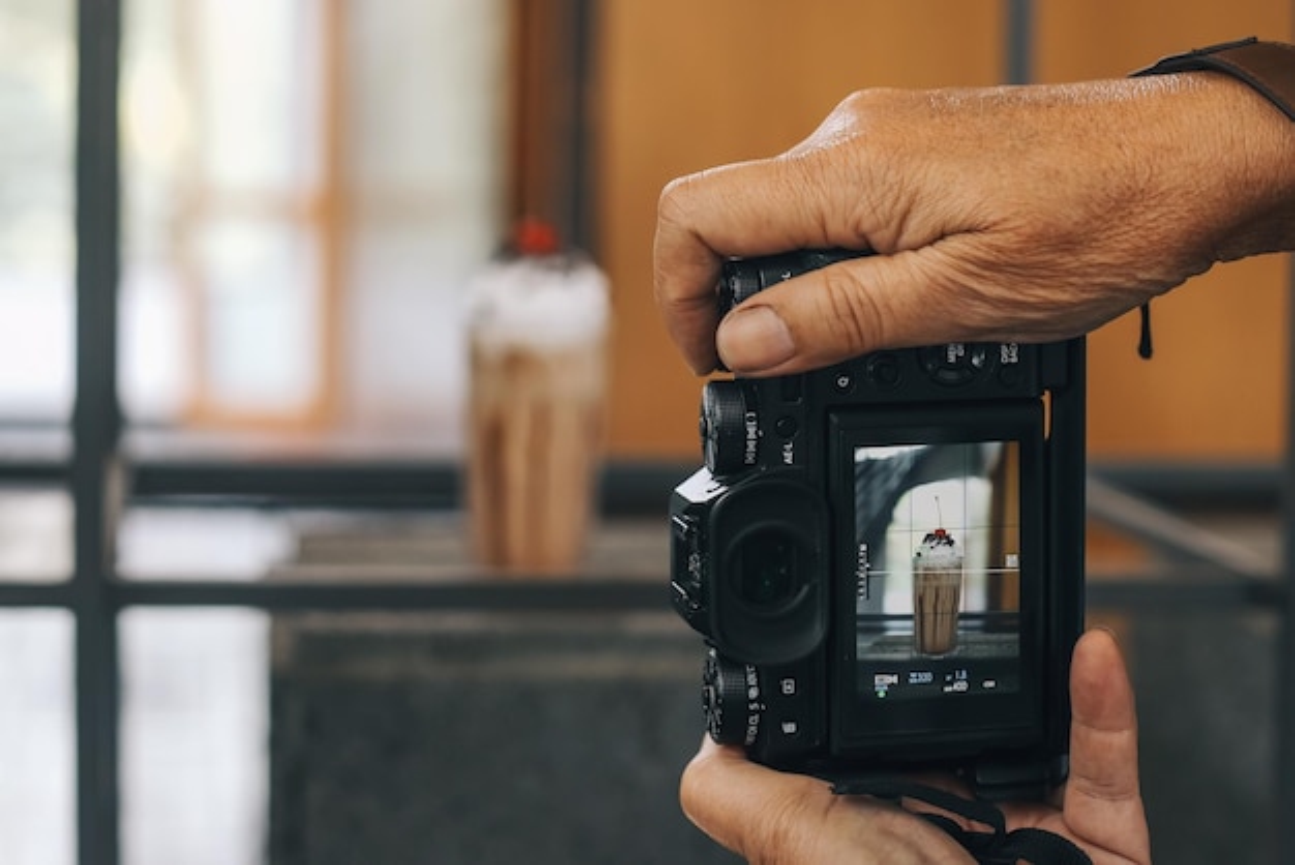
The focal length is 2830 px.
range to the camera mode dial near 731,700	30 in.
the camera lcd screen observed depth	30 in.
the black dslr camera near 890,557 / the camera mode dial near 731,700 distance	2 in.
